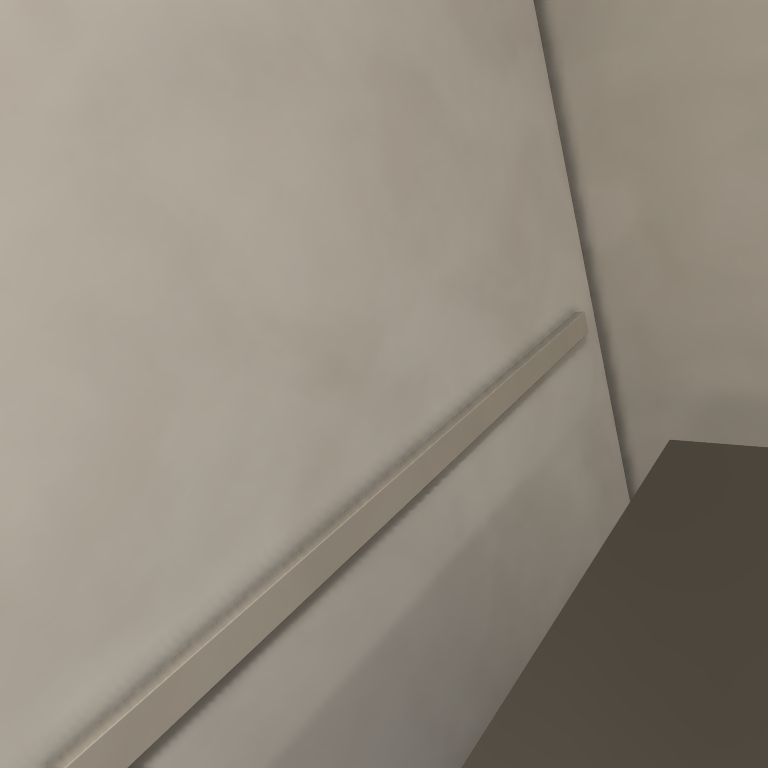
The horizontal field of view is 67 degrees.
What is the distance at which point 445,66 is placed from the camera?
1.12 metres

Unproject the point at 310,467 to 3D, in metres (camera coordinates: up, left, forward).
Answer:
(-0.129, 0.114, 0.899)

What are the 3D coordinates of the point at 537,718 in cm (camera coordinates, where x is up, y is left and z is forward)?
(-33.6, -15.4, 58.2)

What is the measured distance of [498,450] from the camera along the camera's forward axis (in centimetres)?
127.3

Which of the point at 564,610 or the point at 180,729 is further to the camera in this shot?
the point at 180,729

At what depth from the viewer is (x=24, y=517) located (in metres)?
0.62

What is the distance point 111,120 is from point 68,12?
114 mm

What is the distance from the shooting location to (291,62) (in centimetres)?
86.1

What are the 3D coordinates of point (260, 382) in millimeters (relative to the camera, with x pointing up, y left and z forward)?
(2, 177, 832)

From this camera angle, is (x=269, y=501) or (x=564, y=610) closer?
(x=564, y=610)

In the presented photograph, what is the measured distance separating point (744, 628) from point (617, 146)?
3.805 ft

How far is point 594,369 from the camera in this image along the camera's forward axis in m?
1.61

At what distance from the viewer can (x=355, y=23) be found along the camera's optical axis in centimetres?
95.1

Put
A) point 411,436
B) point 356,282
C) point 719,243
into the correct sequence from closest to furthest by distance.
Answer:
point 356,282 < point 411,436 < point 719,243

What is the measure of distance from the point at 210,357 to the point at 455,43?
82.1 cm

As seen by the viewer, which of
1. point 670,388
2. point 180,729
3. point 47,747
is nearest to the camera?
point 47,747

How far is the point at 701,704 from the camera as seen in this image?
0.55m

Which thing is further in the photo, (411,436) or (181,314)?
(411,436)

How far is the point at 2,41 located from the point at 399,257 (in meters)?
0.62

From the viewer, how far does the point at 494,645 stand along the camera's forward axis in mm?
1274

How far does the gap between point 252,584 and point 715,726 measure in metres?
0.57

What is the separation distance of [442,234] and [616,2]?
2.259 feet

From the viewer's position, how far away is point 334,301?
929 mm
